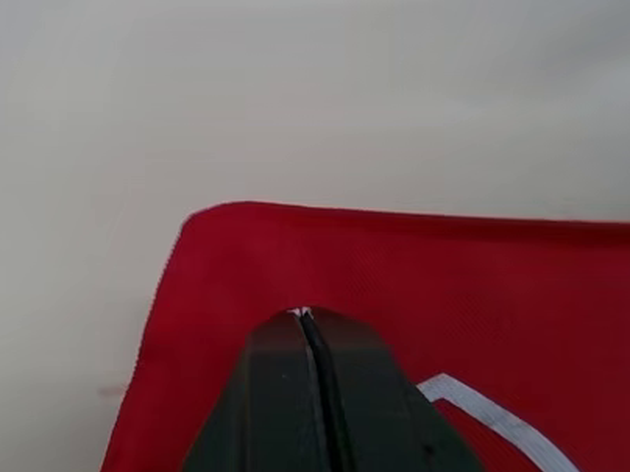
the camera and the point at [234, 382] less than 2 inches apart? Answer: no
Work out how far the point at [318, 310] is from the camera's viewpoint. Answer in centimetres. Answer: 9.2 centimetres
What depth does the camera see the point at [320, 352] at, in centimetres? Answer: 7.4 centimetres
